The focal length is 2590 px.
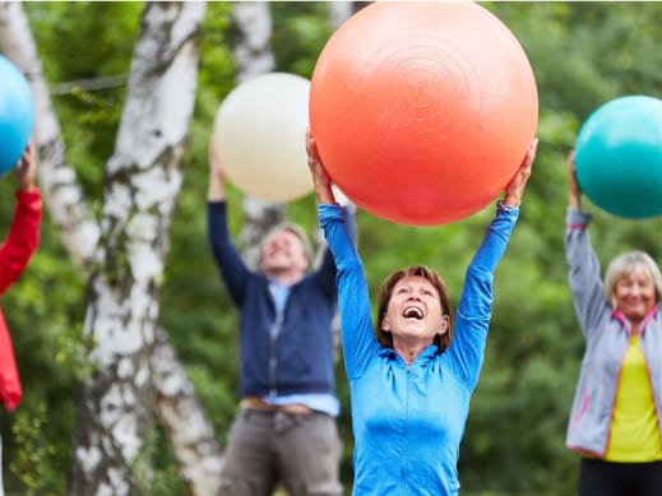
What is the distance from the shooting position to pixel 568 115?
88.3 feet

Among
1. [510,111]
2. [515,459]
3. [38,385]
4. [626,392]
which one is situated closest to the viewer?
[510,111]

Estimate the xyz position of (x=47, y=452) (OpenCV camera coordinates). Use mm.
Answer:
(-1539, 1109, 14060)

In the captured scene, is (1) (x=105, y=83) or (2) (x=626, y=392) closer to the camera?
(2) (x=626, y=392)

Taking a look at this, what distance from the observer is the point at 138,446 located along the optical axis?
13201 mm

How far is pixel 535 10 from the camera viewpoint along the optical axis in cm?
2697

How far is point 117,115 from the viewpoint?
625 inches

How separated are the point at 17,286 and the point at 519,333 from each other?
7.63 metres

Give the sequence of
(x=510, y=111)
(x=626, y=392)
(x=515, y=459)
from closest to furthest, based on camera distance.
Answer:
1. (x=510, y=111)
2. (x=626, y=392)
3. (x=515, y=459)

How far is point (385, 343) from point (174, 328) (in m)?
17.5

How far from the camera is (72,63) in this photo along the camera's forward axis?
888 inches

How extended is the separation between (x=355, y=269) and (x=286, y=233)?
15.9ft

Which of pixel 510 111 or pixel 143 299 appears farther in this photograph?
pixel 143 299

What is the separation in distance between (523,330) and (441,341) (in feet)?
57.8

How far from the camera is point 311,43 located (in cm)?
2384

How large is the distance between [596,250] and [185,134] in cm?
1157

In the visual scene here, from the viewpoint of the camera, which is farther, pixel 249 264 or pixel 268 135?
pixel 249 264

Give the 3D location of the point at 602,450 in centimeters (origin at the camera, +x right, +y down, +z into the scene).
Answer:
(121, 90, 1150)

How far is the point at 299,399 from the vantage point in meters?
12.9

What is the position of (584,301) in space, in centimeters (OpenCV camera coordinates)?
(118, 25, 1204)

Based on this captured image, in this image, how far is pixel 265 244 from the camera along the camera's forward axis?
13437 mm

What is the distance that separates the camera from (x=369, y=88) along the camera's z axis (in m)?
8.01

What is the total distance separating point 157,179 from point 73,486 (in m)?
1.62
